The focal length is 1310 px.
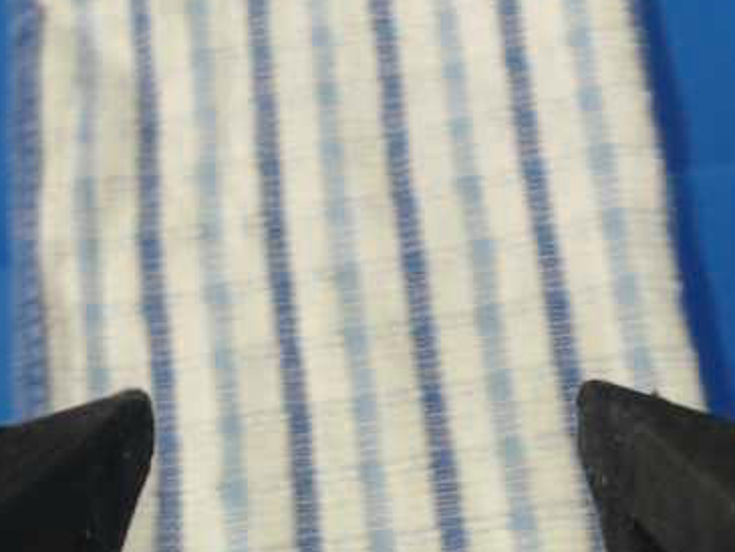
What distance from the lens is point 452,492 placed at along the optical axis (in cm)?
24.0

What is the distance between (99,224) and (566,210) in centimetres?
9.5

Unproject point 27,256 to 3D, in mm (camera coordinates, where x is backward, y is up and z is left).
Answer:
(-270, 4, 70)

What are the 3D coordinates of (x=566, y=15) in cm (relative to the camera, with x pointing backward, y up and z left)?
(-26.8, 5.3, -4.0)

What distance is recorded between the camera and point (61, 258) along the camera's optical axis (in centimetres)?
26.8

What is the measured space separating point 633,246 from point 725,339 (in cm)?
2.5

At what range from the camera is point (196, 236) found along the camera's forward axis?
0.265 meters

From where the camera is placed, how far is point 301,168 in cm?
26.6

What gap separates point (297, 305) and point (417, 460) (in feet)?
0.129

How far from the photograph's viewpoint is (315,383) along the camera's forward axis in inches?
9.89

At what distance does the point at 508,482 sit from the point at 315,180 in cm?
7.3

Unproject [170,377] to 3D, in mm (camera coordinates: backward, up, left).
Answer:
(-256, -20, 39)

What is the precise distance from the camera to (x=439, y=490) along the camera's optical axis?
24.1 centimetres

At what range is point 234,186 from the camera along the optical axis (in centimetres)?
26.7

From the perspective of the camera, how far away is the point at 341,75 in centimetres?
27.2

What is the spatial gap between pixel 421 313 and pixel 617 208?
42 mm

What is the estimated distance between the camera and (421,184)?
261 millimetres

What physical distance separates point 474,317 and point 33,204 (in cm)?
9.6
